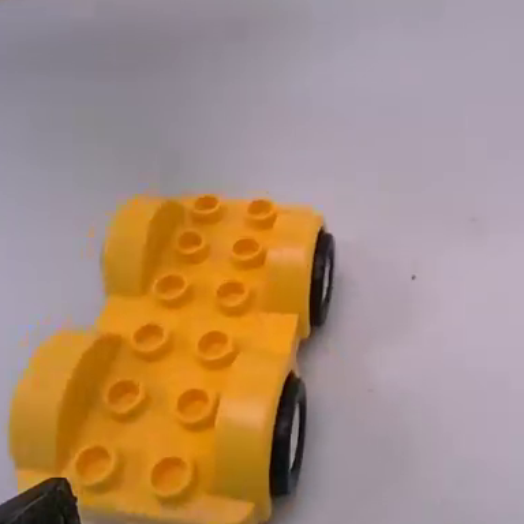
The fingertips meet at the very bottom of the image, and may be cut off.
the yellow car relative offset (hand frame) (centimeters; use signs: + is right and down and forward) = (-3.7, -0.6, 3.8)
